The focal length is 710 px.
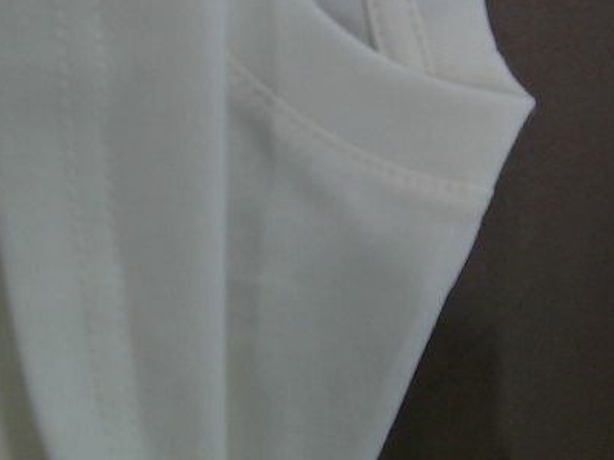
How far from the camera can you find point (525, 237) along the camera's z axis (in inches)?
6.40

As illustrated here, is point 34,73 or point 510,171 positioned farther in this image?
point 510,171

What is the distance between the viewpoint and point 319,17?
0.476ft

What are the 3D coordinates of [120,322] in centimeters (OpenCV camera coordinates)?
(-3.6, 1.8, 14.2)

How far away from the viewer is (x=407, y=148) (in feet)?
0.500

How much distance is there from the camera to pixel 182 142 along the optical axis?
0.463 feet

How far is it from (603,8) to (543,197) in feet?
0.153

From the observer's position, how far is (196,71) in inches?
5.53

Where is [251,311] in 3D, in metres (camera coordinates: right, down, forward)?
(-0.011, 0.017, 0.148)

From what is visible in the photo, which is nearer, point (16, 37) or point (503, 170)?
point (16, 37)

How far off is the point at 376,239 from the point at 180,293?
4.2cm

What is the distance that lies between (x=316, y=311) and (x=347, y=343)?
0.40 inches

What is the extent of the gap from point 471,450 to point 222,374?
0.201 ft

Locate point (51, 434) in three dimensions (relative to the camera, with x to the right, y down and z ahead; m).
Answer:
(-0.049, 0.039, 0.140)

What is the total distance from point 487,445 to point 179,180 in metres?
0.093

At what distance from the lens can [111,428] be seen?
14.3 cm

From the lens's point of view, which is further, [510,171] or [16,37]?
[510,171]

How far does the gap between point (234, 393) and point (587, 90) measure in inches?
4.14

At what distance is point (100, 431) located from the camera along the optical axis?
0.143m

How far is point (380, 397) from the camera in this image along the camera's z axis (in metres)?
0.157

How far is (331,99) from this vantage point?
0.148 meters
